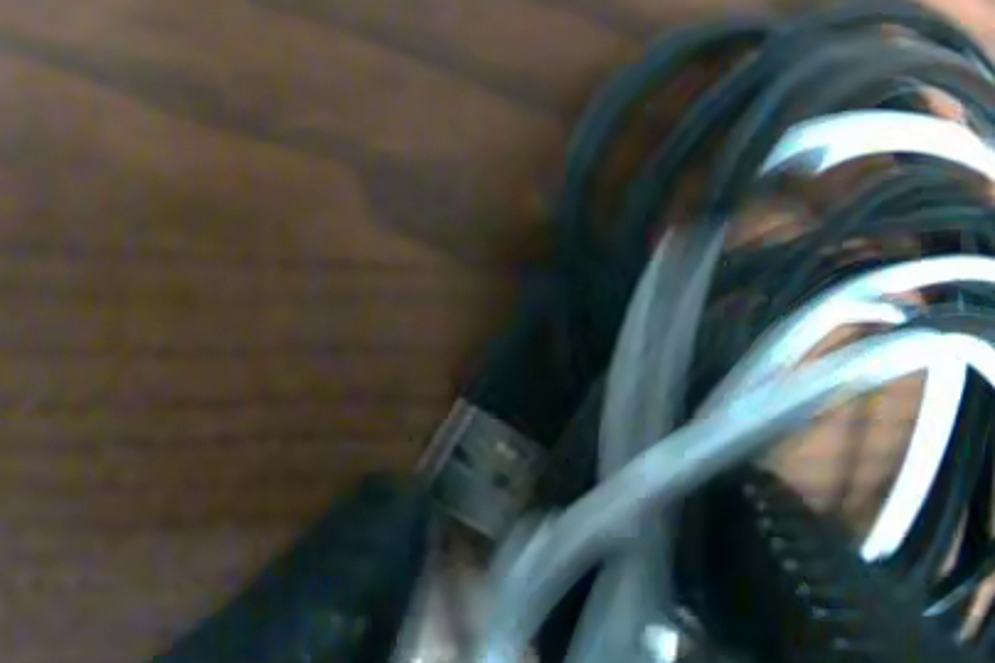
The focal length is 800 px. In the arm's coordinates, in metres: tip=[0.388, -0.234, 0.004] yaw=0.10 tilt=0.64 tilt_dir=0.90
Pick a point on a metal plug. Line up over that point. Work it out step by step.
Metal plug: pixel (481, 459)
Where the gripper would land: (564, 515)
Offset right in the image ≈ -0.008 m
Offset up in the image ≈ 0.005 m
Image right, in the arm's axes = (cos(yaw), sin(yaw)) = (cos(0.10), sin(0.10)) = (0.995, 0.100)
Image up, in the arm's axes = (-sin(yaw), cos(yaw)) = (-0.100, 0.995)
Move = offset right · image right + offset up · image up = -0.008 · (0.995, 0.100) + 0.005 · (-0.100, 0.995) = (-0.008, 0.004) m
Goal = tip + move = (0.388, -0.234) + (-0.008, 0.004) = (0.380, -0.230) m
Distance to move = √((-0.008)² + 0.004²) = 0.009 m
Lined up already (within 0.02 m)? 0.009 < 0.02, so yes
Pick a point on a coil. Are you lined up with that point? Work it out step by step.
Coil: pixel (887, 284)
Where the gripper would land: (564, 515)
Offset right in the image ≈ 0.039 m
Offset up in the image ≈ 0.027 m
Image right, in the arm's axes = (cos(yaw), sin(yaw)) = (cos(0.10), sin(0.10)) = (0.995, 0.100)
Image up, in the arm's axes = (-sin(yaw), cos(yaw)) = (-0.100, 0.995)
Move = offset right · image right + offset up · image up = 0.039 · (0.995, 0.100) + 0.027 · (-0.100, 0.995) = (0.036, 0.031) m
Goal = tip + move = (0.388, -0.234) + (0.036, 0.031) = (0.424, -0.203) m
Distance to move = √(0.036² + 0.031²) = 0.048 m
Lined up (within 0.02 m)? 0.048 ≥ 0.02, so no
